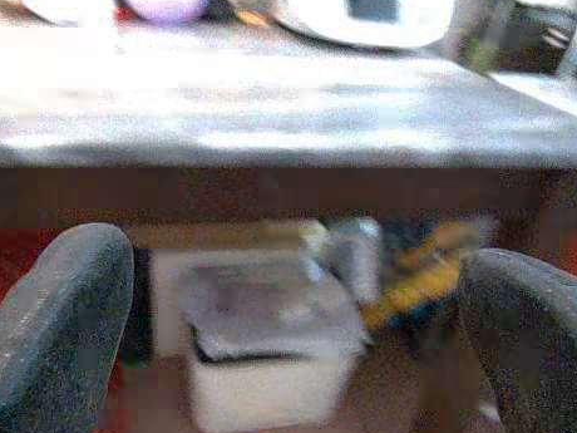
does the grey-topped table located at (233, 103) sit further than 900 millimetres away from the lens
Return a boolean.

False

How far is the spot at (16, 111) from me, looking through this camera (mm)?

Approx. 431 millimetres

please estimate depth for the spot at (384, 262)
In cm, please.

Approx. 108.5 centimetres

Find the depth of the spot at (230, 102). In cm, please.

Approx. 51.2 centimetres

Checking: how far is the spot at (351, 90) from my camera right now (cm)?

Approx. 60.0 centimetres

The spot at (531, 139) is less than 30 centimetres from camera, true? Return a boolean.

False

